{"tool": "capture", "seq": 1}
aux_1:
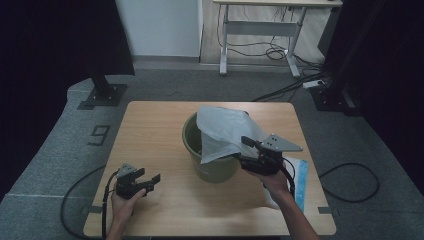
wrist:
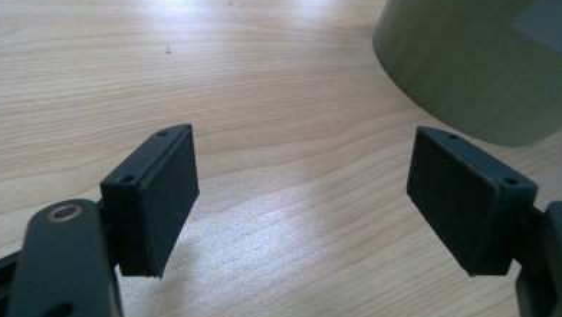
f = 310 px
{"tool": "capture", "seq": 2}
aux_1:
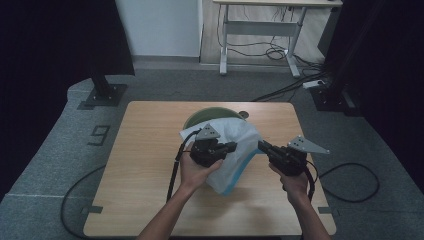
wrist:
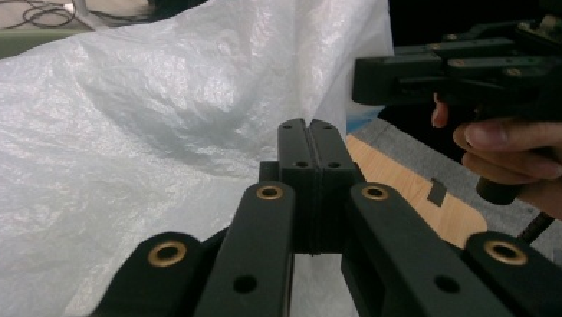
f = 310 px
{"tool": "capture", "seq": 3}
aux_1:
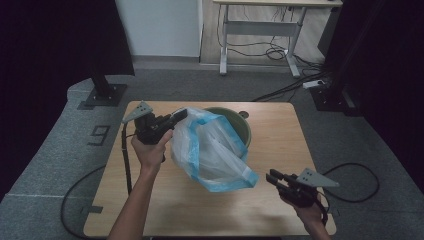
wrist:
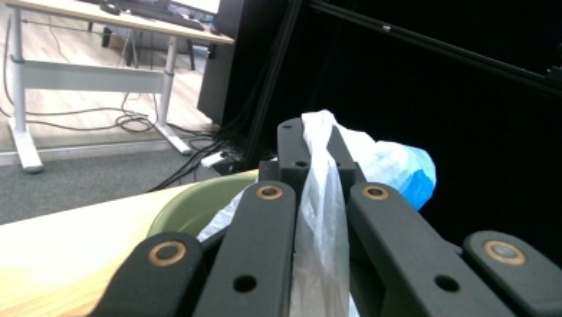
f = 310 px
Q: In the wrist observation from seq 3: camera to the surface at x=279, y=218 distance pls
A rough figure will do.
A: Roughly 7 centimeters from the viewpoint.
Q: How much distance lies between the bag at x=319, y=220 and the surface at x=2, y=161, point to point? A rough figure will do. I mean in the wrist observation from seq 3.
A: approx 182 centimeters
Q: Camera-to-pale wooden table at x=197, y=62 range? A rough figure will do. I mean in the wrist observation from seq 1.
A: Roughly 19 centimeters.
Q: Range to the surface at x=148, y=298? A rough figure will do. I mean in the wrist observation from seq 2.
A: It's about 5 centimeters away.
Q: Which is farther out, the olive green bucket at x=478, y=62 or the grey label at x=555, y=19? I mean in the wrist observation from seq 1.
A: Looks like the olive green bucket.
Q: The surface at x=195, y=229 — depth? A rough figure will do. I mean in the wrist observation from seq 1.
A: It's roughly 13 centimeters from the lens.
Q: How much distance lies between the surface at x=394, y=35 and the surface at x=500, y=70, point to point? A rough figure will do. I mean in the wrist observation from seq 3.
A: Around 37 centimeters, point to point.
